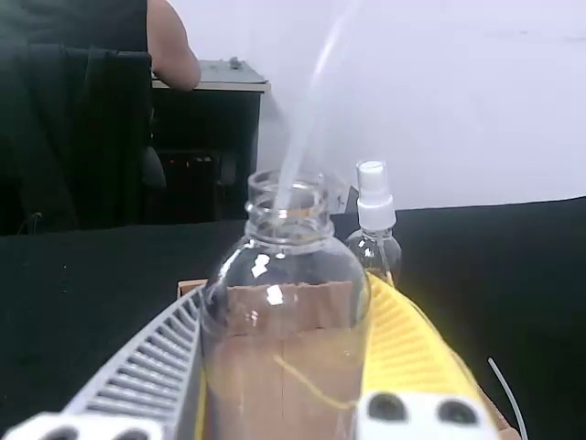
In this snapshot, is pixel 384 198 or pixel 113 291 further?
pixel 113 291

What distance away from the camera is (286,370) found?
0.094 m

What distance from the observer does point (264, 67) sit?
5.343ft

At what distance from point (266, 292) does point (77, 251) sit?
381mm

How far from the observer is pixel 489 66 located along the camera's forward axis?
0.863m

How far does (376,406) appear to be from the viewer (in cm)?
7.6

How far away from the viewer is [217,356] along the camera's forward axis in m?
0.099

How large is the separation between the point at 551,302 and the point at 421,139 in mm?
708

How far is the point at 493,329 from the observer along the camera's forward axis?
1.231 feet

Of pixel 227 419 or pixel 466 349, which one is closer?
pixel 227 419

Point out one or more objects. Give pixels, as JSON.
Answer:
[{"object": "upright clear bottle", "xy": [284, 321]}]

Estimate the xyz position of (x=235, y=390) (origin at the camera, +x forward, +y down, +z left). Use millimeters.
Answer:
(98, 41, 11)

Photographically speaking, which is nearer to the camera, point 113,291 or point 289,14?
point 113,291

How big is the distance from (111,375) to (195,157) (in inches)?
62.56

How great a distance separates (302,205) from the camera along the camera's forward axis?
0.096m

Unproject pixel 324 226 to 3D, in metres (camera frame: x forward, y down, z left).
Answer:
(0.099, 0.003, -0.010)

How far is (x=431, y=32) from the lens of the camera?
100.4 cm

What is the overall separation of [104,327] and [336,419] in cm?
27.6
